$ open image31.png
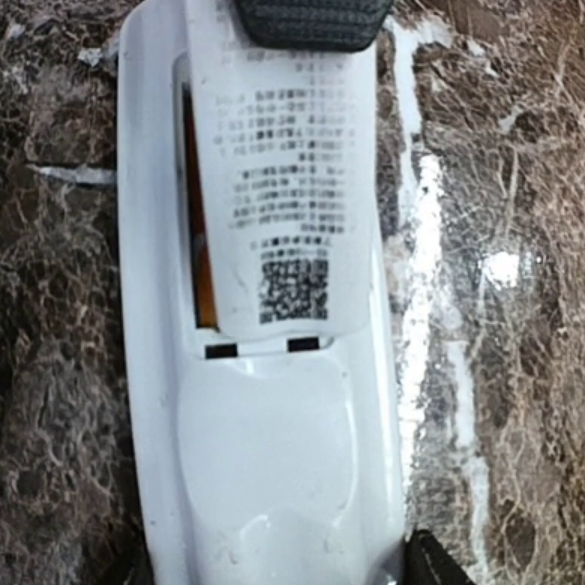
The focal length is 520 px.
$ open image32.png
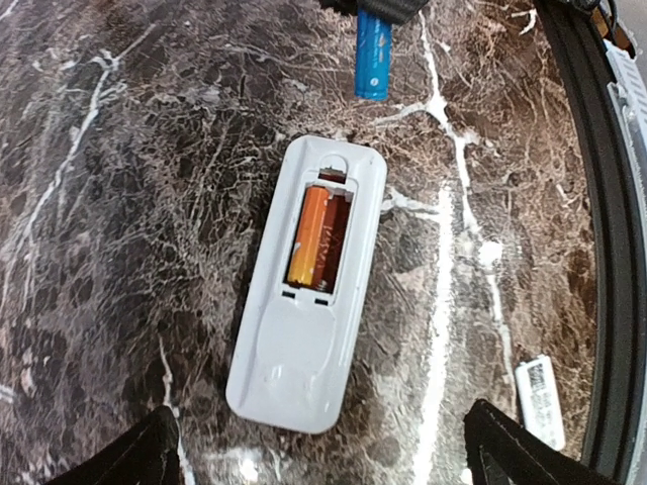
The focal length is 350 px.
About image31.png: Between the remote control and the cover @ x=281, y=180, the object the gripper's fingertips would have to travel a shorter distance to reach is the remote control.
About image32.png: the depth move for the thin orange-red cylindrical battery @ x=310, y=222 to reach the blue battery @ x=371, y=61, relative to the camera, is closer
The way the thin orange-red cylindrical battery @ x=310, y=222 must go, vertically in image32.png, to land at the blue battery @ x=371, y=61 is up.
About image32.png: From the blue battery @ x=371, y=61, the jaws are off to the left as seen in the photo.
